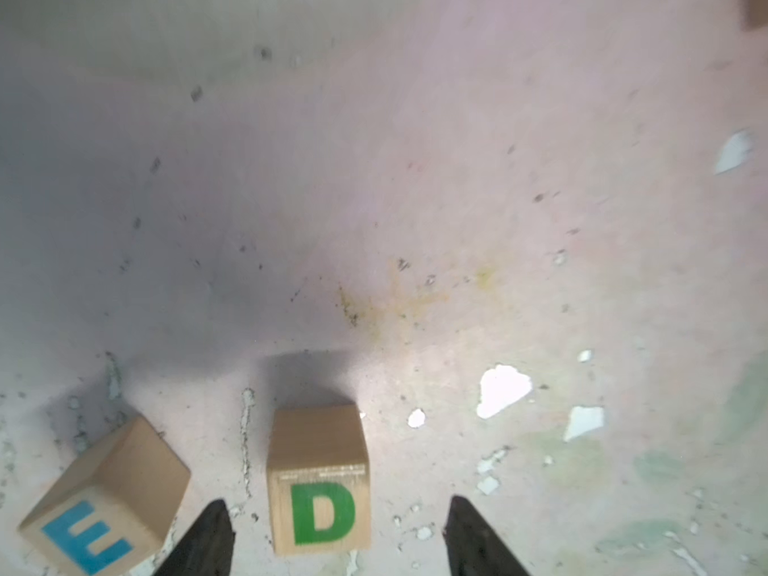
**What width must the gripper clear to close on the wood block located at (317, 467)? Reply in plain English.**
Edge to edge, the wood block located at (317, 467) spans 2.8 centimeters.

